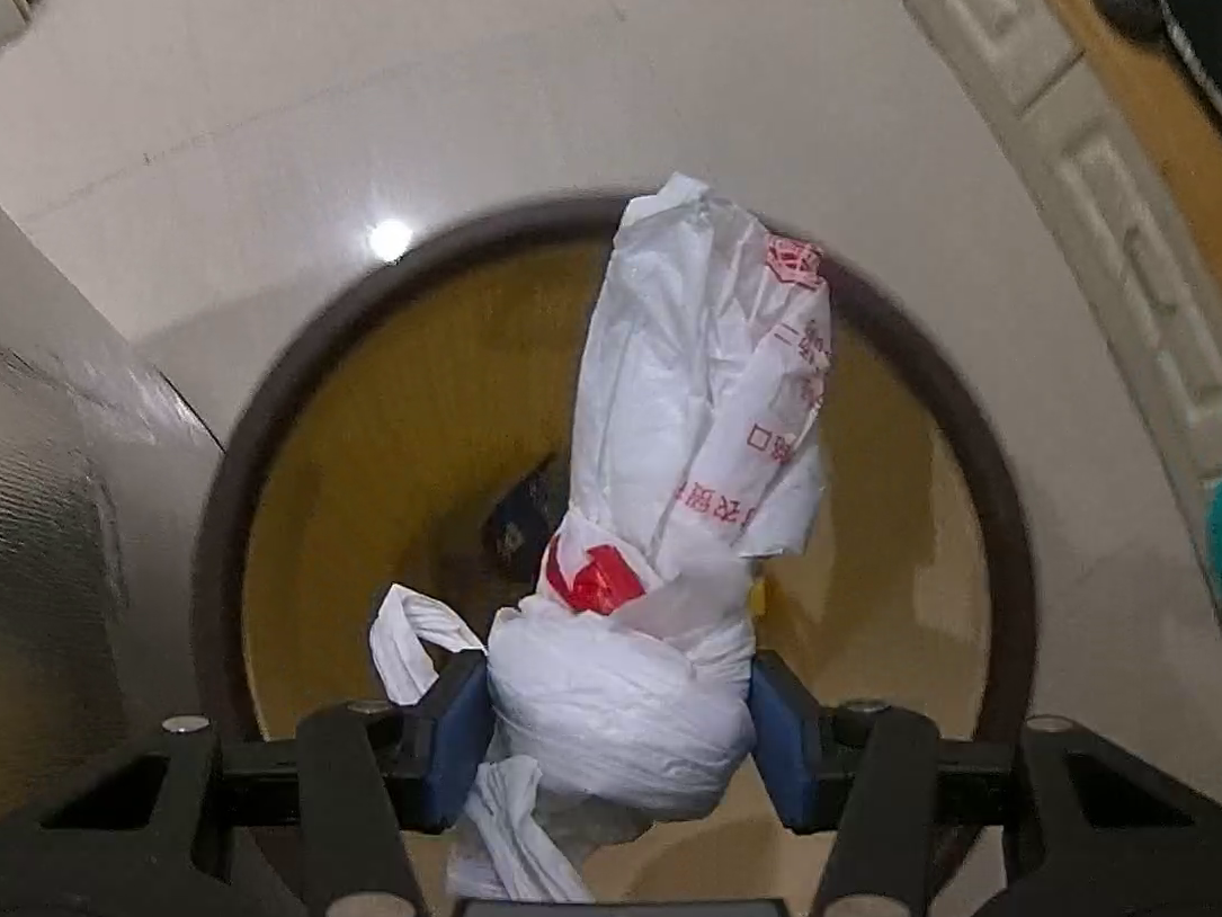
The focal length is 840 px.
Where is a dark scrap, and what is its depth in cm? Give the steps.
Location: (523, 522)
Edges: (502, 569), (554, 453)
Size in pixels = sqrt((554 - 502)^2 + (569 - 453)^2) = 127 px
Actual size ≈ 6.5 cm
Depth = focal length * actual size / size in pixels = 840 * 6.5 / 127 = 43.0 cm
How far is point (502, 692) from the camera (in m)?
0.133
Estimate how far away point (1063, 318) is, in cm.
89.6
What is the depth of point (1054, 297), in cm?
90.0
